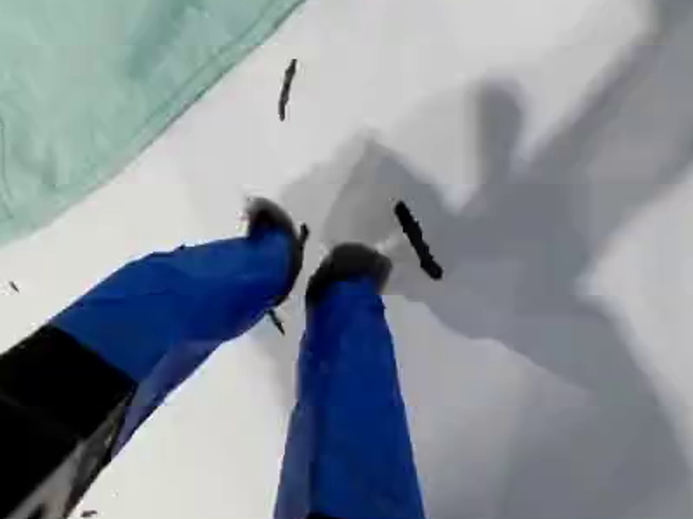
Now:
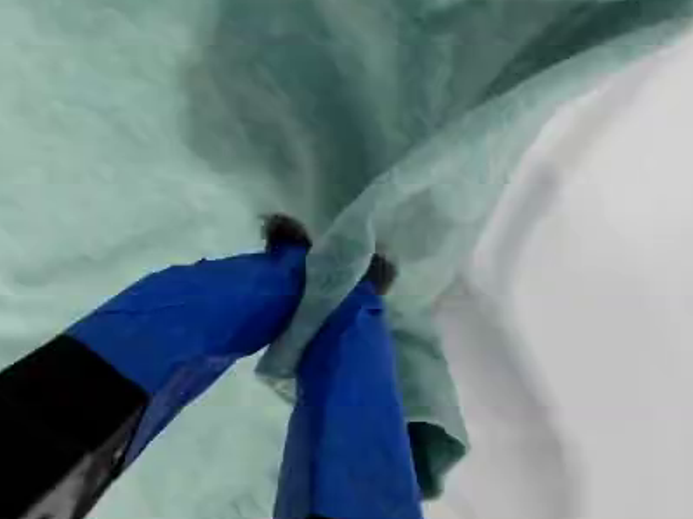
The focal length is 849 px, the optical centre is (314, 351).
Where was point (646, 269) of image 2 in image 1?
out of view
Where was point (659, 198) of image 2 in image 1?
out of view
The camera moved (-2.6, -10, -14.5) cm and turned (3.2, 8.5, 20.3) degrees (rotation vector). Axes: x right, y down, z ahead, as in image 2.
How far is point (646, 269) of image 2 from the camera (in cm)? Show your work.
In image 1: out of view, so can't triangulate
Depth ≈ 20.9 cm
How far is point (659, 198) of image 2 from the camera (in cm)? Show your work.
In image 1: out of view, so can't triangulate
Depth ≈ 20.3 cm
